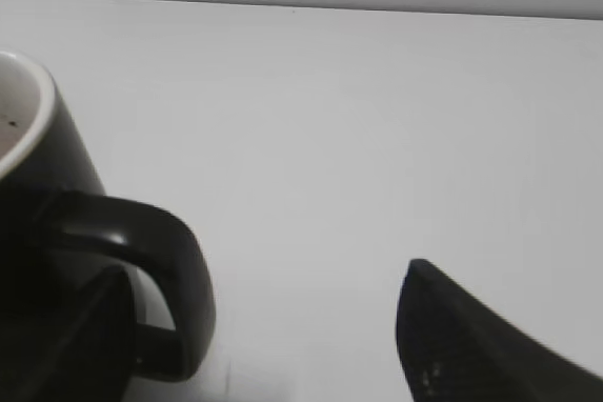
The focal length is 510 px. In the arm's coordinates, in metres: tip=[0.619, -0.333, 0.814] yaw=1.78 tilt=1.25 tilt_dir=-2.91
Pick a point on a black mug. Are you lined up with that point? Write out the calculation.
Black mug: at (29, 227)
Where the gripper would land, going straight down: (275, 398)
Offset right in the image ≈ -0.046 m
Offset up in the image ≈ 0.002 m
Image right, in the arm's axes = (cos(yaw), sin(yaw)) = (cos(1.78), sin(1.78)) = (-0.208, 0.978)
Image up, in the arm's axes = (-sin(yaw), cos(yaw)) = (-0.978, -0.208)
Move = offset right × image right + offset up × image up = -0.046 × (-0.208, 0.978) + 0.002 × (-0.978, -0.208) = (0.008, -0.045) m
New position = tip + move = (0.619, -0.333) + (0.008, -0.045) = (0.627, -0.378) m
Length of the move = √(0.008² + (-0.045)²) = 0.046 m
Lined up (within 0.02 m)? 0.046 ≥ 0.02, so no
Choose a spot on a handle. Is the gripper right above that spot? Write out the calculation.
Handle: at (139, 234)
Where the gripper would land, going straight down: (275, 398)
Offset right in the image ≈ -0.025 m
Offset up in the image ≈ 0.000 m
Image right, in the arm's axes = (cos(yaw), sin(yaw)) = (cos(1.78), sin(1.78)) = (-0.208, 0.978)
Image up, in the arm's axes = (-sin(yaw), cos(yaw)) = (-0.978, -0.208)
Move = offset right × image right + offset up × image up = -0.025 × (-0.208, 0.978) + 0.000 × (-0.978, -0.208) = (0.005, -0.024) m
New position = tip + move = (0.619, -0.333) + (0.005, -0.024) = (0.624, -0.357) m
Length of the move = √(0.005² + (-0.024)²) = 0.025 m
Lined up (within 0.02 m)? 0.025 ≥ 0.02, so no
